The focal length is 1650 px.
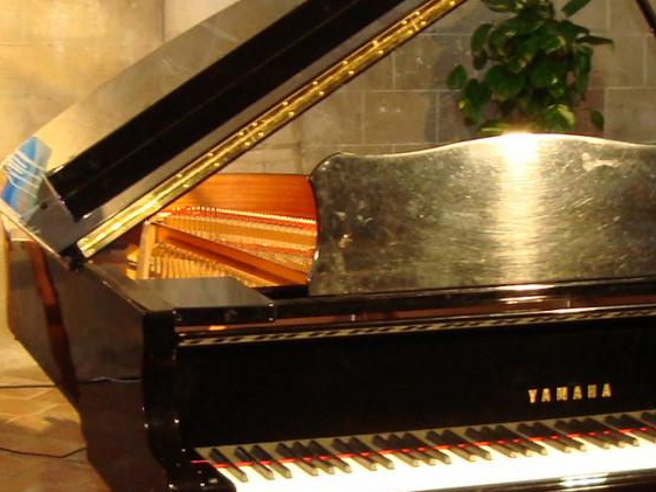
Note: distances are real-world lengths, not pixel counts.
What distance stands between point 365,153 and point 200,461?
2.02 ft

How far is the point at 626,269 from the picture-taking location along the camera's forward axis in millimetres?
2764

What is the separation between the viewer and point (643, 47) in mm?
6217

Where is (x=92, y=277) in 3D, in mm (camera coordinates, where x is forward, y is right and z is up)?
(2807, -395, -54)

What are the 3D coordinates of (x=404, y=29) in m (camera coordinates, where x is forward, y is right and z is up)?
(2.77, 0.13, 0.36)

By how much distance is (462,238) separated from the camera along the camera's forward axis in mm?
2703

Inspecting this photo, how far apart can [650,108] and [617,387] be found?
3.70 meters

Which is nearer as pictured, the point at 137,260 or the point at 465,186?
the point at 465,186

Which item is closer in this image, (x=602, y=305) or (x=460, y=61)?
(x=602, y=305)

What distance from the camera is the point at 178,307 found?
8.15 feet

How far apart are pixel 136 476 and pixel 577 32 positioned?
3.38m

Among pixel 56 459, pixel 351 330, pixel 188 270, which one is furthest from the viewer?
pixel 56 459

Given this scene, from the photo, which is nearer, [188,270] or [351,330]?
[351,330]

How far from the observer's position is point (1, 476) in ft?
15.6

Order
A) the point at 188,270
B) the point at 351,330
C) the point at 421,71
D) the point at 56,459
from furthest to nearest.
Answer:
the point at 421,71 → the point at 56,459 → the point at 188,270 → the point at 351,330

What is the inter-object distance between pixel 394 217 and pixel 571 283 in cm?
31

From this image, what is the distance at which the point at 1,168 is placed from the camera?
4.10 metres

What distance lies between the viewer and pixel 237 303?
99.3 inches

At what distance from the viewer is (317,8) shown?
2.79m

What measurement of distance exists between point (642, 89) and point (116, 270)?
12.4 feet

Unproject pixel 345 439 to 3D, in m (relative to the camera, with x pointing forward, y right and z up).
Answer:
(2.59, 0.03, -0.31)

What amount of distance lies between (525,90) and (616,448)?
10.5 feet

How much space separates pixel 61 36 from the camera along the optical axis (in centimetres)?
572
